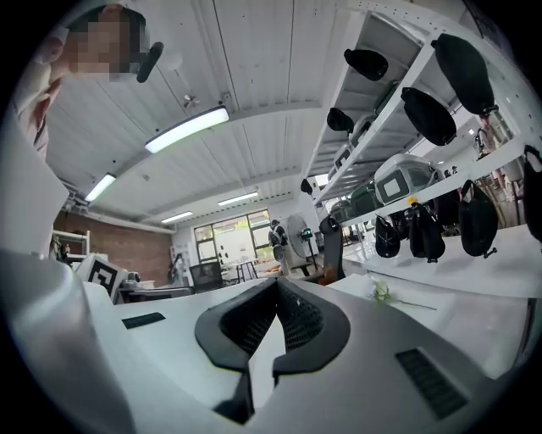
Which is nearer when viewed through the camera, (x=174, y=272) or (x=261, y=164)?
(x=261, y=164)

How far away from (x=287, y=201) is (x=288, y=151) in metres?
2.295

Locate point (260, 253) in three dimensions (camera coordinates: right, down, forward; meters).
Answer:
(-0.550, 1.318, 4.366)

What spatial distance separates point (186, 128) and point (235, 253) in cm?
389.5

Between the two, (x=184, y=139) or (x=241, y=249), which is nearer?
(x=184, y=139)

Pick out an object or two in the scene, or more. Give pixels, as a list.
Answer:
- standing fan [296,230]

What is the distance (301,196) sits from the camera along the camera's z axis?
4.925m

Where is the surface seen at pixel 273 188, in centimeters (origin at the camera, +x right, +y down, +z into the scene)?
(-10.5, -95.4, 445.5)

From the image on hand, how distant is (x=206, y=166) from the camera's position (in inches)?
96.27

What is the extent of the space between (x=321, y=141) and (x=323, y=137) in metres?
0.048

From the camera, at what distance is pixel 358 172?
107.6cm

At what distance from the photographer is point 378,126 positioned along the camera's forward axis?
47.2 cm

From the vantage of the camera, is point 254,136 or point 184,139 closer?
point 184,139

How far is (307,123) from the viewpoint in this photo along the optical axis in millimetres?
2078

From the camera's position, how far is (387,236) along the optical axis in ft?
1.867

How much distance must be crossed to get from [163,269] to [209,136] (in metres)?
4.852

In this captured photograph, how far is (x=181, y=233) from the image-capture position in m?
4.199

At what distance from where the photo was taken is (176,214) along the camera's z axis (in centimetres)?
343.6
